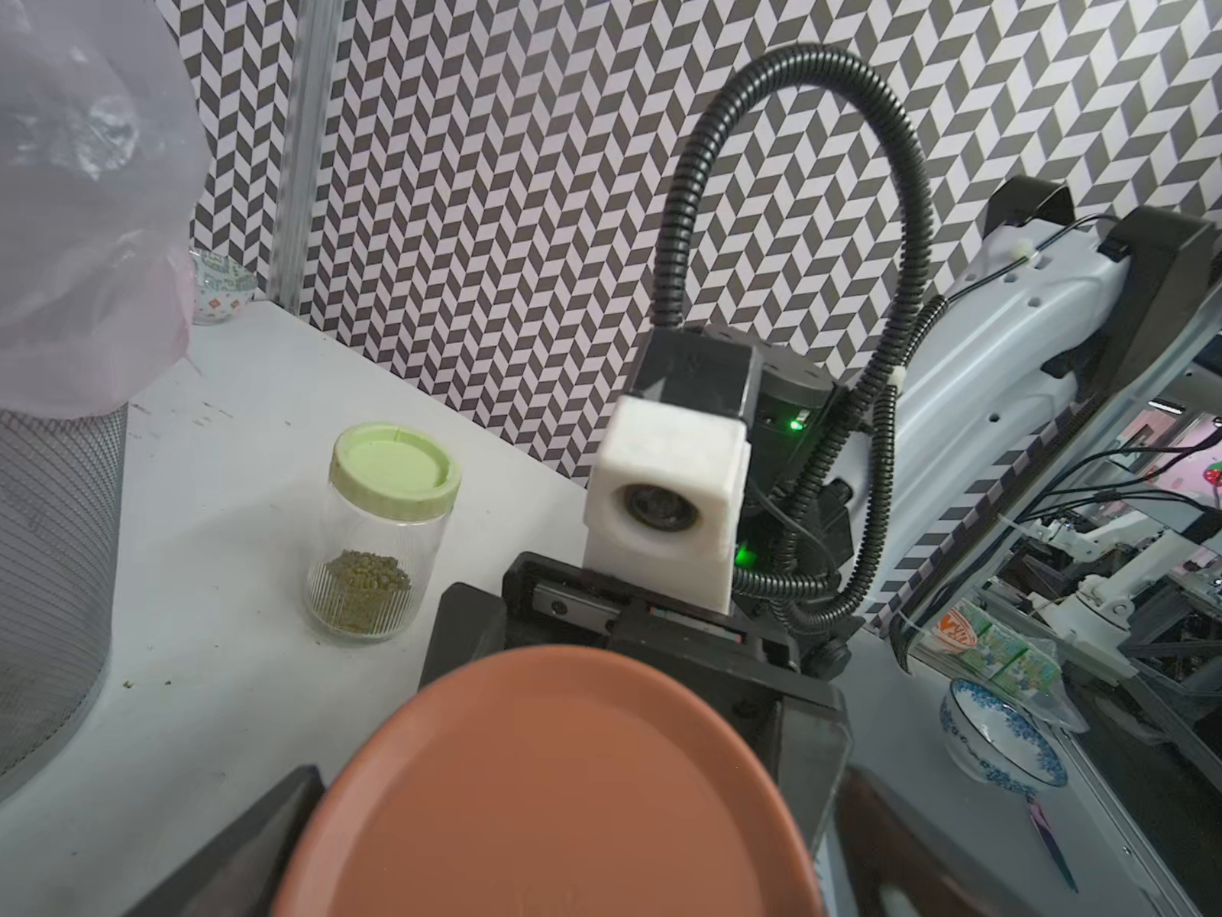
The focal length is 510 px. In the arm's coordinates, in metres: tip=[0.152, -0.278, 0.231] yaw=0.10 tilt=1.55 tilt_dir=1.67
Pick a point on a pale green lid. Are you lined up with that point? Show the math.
Pale green lid: at (394, 472)
Where the gripper would land, going straight down: (555, 779)
Error right in the image ≈ -0.074 m
Error up in the image ≈ 0.230 m
Image right, in the arm's axes = (cos(yaw), sin(yaw)) = (cos(0.10), sin(0.10)) = (0.995, 0.100)
Image up, in the arm's axes = (-sin(yaw), cos(yaw)) = (-0.100, 0.995)
Move = error right · image right + error up · image up = -0.074 · (0.995, 0.100) + 0.230 · (-0.100, 0.995) = (-0.097, 0.221) m
Goal = tip + move = (0.152, -0.278) + (-0.097, 0.221) = (0.055, -0.057) m
Length of the move = √((-0.097)² + 0.221²) = 0.241 m
Lined up (within 0.02 m)? 0.241 ≥ 0.02, so no
